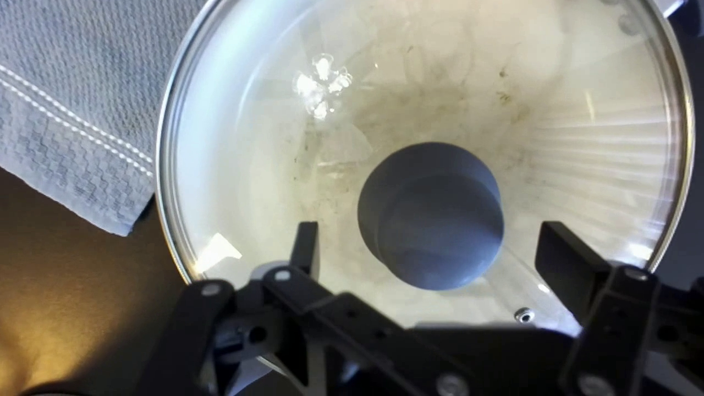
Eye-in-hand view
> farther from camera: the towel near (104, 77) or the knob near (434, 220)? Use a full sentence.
When the towel near (104, 77) and the knob near (434, 220) are compared by camera distance, the farther is the towel.
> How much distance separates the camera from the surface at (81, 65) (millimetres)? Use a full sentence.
The distance from the camera to the surface at (81, 65) is 258 mm.
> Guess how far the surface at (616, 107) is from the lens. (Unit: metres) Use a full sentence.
Seen from the camera, the surface at (616, 107) lies at a depth of 0.234 m.
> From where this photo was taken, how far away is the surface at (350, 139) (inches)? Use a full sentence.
In camera coordinates, the surface at (350, 139) has a depth of 10.9 in.
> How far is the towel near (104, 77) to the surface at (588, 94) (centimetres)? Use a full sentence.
The real-world distance between the towel near (104, 77) and the surface at (588, 94) is approximately 30.3 cm.
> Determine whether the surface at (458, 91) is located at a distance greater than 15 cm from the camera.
Yes
